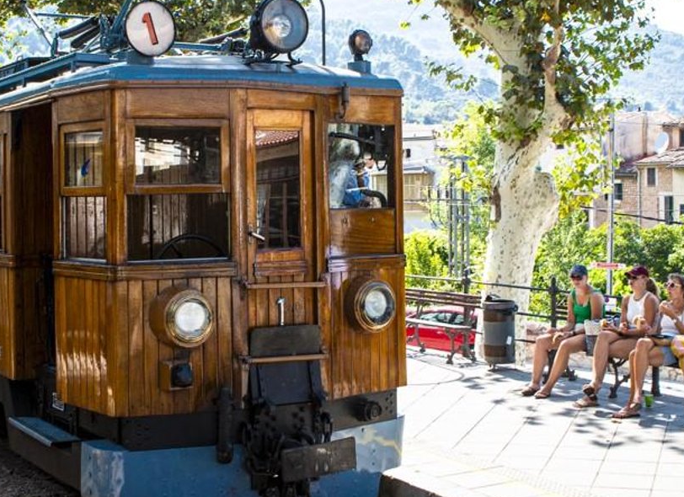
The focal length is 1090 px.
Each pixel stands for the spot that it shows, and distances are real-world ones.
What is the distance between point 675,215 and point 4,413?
57.5m

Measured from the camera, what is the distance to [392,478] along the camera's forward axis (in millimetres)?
7611

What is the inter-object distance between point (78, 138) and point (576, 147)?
11.1 meters

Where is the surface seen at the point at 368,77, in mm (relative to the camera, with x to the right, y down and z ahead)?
(176, -1128, 7200)

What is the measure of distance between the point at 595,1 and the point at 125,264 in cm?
960

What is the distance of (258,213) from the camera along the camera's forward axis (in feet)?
22.2

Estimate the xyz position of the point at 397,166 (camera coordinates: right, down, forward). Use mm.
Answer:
(373, -555, 7370)

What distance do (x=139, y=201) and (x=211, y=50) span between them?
1.82 m

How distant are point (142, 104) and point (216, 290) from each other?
3.89 ft

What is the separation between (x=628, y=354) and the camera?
10069 millimetres

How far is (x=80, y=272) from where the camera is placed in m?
6.79

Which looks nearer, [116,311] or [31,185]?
[116,311]

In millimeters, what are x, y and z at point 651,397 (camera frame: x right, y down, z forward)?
(2864, 1374, 10110)

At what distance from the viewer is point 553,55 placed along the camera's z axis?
14.8 metres

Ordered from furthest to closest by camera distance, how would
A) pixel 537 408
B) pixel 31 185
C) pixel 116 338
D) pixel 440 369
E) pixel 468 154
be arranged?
1. pixel 468 154
2. pixel 440 369
3. pixel 537 408
4. pixel 31 185
5. pixel 116 338

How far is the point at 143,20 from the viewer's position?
6612 mm

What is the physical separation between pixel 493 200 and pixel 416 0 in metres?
3.12

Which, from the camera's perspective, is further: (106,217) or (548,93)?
(548,93)

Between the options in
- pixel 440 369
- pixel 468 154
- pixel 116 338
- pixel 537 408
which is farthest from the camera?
pixel 468 154

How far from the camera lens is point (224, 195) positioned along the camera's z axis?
6.65m

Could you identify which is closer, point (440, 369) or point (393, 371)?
point (393, 371)

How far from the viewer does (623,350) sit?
32.9ft

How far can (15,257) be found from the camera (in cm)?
785
